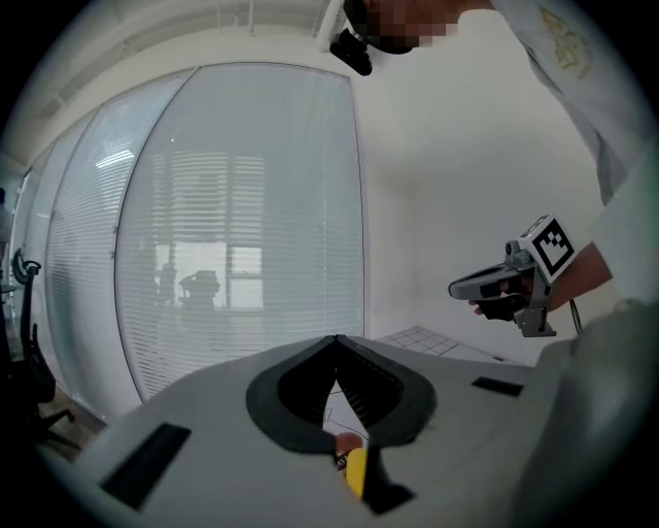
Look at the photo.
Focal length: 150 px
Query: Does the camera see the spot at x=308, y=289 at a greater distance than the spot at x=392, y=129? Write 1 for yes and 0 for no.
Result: 0
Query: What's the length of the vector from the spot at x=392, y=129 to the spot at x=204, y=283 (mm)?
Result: ~1192 mm
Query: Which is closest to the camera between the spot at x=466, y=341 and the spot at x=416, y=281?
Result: The closer one is the spot at x=466, y=341.
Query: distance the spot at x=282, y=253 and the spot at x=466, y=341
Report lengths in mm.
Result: roughly 748 mm
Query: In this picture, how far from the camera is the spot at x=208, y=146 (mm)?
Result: Its depth is about 444 mm.
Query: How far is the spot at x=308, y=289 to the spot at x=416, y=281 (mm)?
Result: I'd say 497 mm.
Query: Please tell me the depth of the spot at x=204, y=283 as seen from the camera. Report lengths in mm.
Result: The depth is 440 mm.
